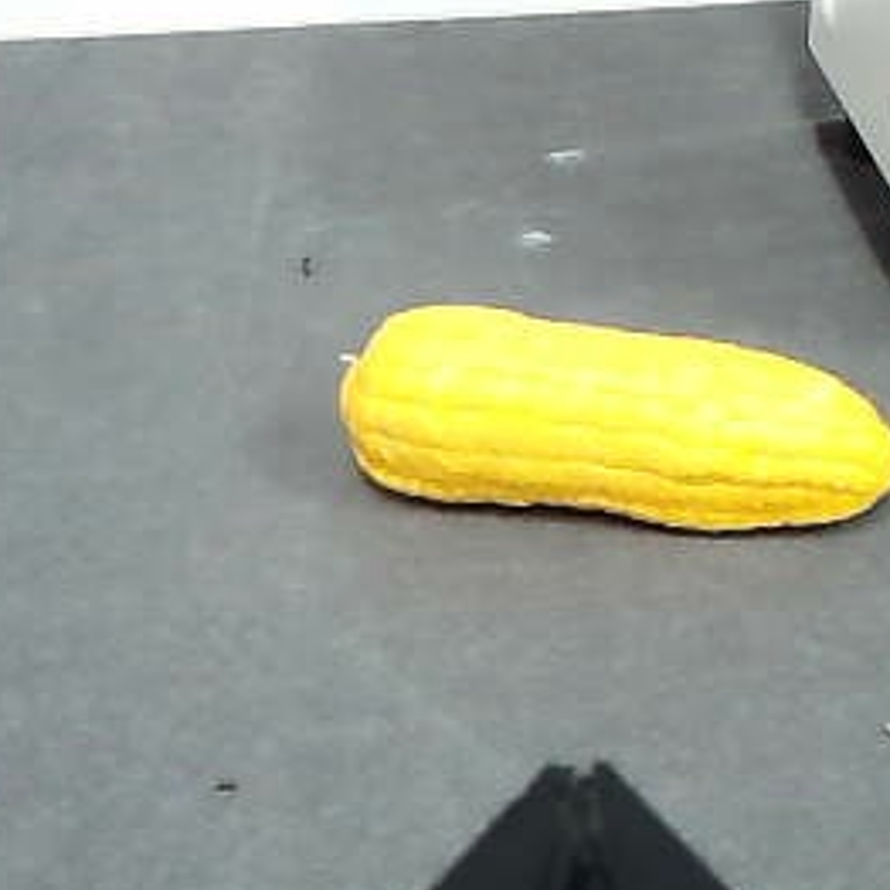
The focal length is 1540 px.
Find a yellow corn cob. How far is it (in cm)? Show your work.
Pixel: (619, 416)
Endpoints: (611, 516), (632, 330)
Size in the image = sqrt((632 - 611)^2 + (516 - 330)^2) = 187 px
Real size ≈ 4.4 cm
Depth = focal length * real size / size in the image = 1540 * 4.4 / 187 = 36.2 cm
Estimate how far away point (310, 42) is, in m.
0.70
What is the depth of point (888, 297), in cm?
46.9
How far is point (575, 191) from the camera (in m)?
0.55
